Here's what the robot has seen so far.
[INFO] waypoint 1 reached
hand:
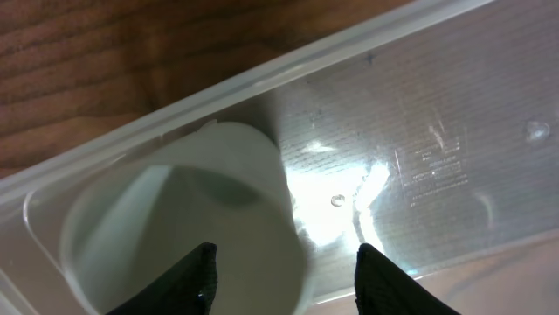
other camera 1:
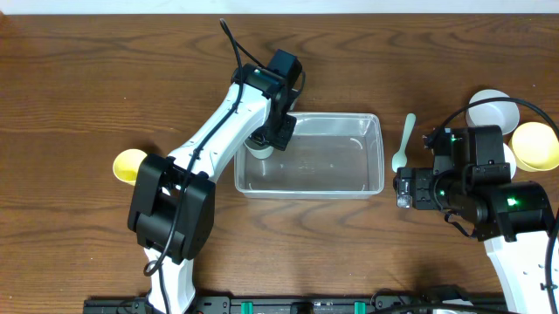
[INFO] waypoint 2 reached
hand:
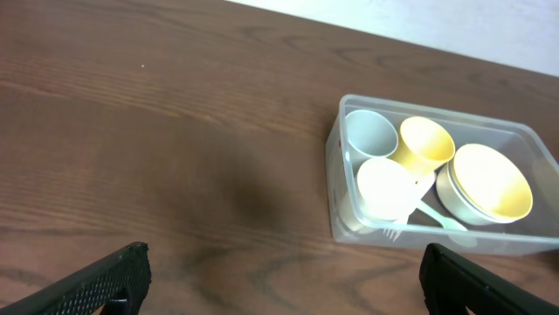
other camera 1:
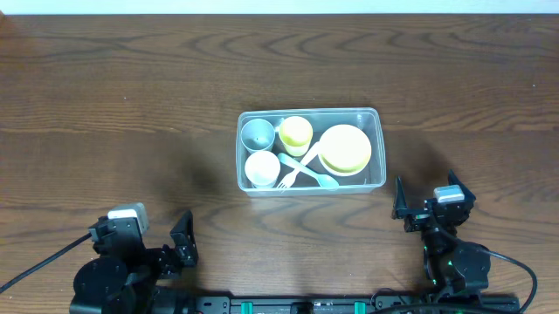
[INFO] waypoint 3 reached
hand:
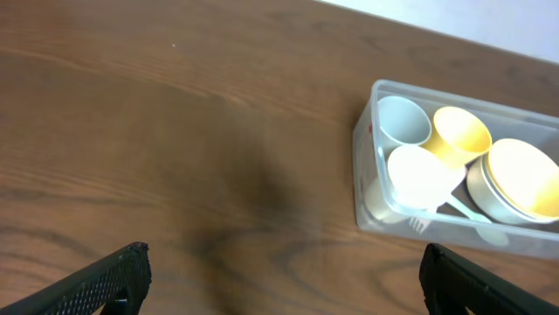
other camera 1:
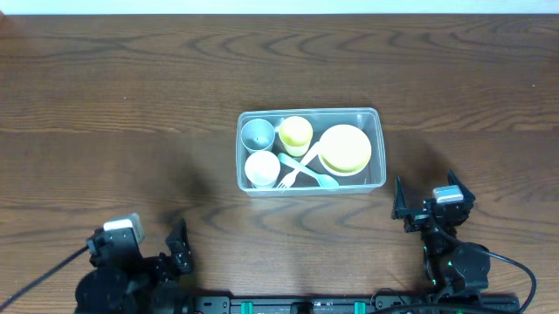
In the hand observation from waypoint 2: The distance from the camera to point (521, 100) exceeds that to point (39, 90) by 25 centimetres.
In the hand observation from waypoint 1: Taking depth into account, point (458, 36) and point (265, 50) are 10 centimetres apart.
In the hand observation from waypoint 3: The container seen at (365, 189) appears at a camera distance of 34 centimetres.
